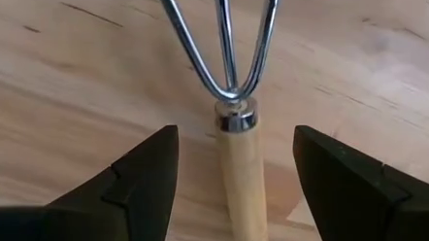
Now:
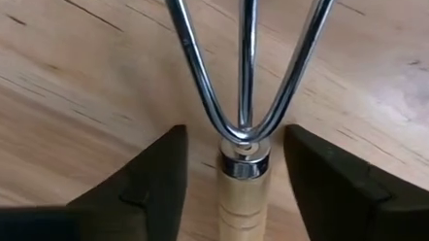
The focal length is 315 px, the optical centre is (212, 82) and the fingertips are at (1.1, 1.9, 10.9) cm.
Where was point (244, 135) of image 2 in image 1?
[233, 94]
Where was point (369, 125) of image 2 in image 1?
[339, 80]
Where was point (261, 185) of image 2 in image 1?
[253, 138]
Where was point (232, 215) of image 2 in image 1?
[232, 169]
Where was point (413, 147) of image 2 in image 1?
[380, 93]
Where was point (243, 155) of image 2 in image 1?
[235, 113]
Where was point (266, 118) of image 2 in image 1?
[248, 78]
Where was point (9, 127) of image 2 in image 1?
[33, 126]
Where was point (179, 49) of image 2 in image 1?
[169, 34]
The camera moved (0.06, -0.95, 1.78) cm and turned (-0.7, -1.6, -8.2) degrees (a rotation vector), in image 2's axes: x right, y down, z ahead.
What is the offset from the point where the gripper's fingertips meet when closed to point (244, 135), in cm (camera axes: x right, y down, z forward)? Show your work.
Match in image 1: (233, 94)
Lens distortion: small
With the camera's turn undone = (233, 94) rotated by (0.7, 1.6, 8.2) degrees = (240, 94)
Disparity in y = 94 - 135 = -41 px
Pixels from centre = 94 - 82 = 12 px
Depth = (focal length * move down - pixels from centre * move ahead) / disparity = (315 * (-0.95) - 12 * 1.78) / (-41) = (-299.25 - 21.36) / (-41) = -320.61 / (-41) = 7.8 cm
Right of the camera = (x - centre x) * depth / focal length = (244 - 212) * 7.8 / 315 = 0.8 cm
Down from the camera = (y - centre y) * depth / focal length = (135 - 82) * 7.8 / 315 = 1.3 cm
Offset = (right, down, depth) - fingertips = (0.8, 1.3, 7.8) - (1.1, 1.9, 10.9) = (-0.3, -0.6, -3.1) cm
Between the fingers? maybe
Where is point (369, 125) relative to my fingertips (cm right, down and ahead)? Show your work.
Match in image 1: (339, 80)
Lens distortion: small
With the camera's turn undone = (339, 80) rotated by (0.7, 1.6, 8.2) degrees = (349, 95)
Disparity in y = 95 - 125 = -30 px
Pixels from centre = 95 - 82 = 13 px
Depth = (focal length * move down - pixels from centre * move ahead) / disparity = (315 * (-0.95) - 13 * 1.78) / (-30) = (-299.25 - 23.14) / (-30) = -322.39 / (-30) = 10.7 cm
Right of the camera = (x - centre x) * depth / focal length = (369 - 212) * 10.7 / 315 = 5.3 cm
Down from the camera = (y - centre y) * depth / focal length = (125 - 82) * 10.7 / 315 = 1.5 cm
Offset = (right, down, depth) - fingertips = (5.3, 1.5, 10.7) - (1.1, 1.9, 10.9) = (4.2, -0.4, -0.2) cm
Between the fingers? maybe
